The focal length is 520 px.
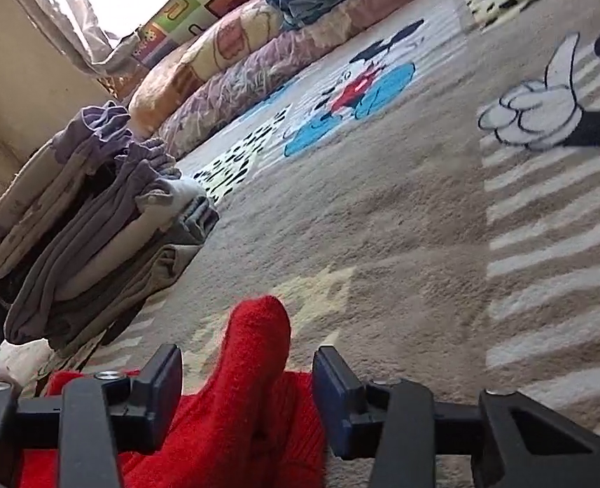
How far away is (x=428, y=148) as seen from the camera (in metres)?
0.333

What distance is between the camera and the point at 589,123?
22.7cm

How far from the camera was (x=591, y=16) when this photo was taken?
0.309m

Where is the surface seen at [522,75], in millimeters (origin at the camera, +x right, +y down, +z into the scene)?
(155, -113, 321)

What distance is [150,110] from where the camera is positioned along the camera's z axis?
4.695 feet

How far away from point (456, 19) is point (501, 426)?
59.0 centimetres

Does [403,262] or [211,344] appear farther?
[211,344]

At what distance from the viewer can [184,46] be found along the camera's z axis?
1.526 metres

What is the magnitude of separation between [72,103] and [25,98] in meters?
0.265

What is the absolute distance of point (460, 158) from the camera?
29.6cm

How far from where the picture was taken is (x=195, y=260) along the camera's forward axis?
49.2cm

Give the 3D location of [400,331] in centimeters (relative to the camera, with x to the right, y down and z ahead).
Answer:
(4.3, 3.7, 21.7)

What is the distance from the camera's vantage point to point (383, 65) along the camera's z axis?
61.9 centimetres

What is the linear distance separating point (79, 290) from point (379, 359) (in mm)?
432

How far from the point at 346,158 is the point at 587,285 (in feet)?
0.925

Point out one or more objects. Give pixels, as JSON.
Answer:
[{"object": "red fabric", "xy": [245, 392]}]

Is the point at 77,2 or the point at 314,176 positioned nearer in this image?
the point at 314,176

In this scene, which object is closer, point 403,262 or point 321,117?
point 403,262
